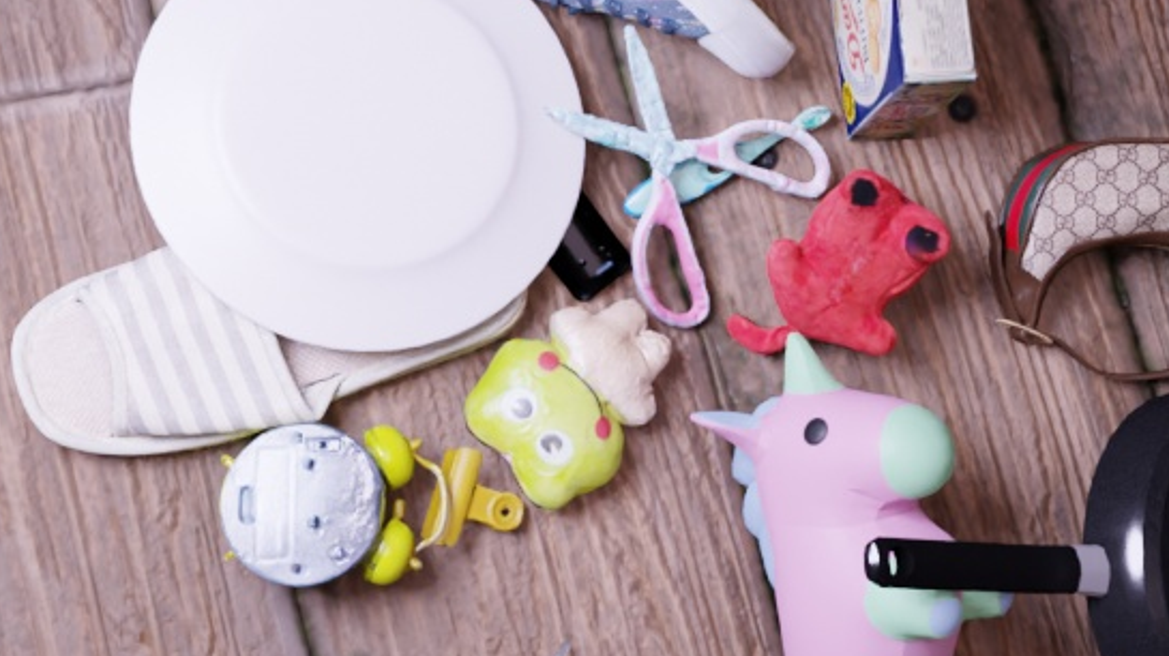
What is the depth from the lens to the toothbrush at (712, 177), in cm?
111.9
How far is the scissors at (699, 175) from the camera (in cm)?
109.8
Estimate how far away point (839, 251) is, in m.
1.056
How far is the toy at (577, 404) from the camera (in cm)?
106.2
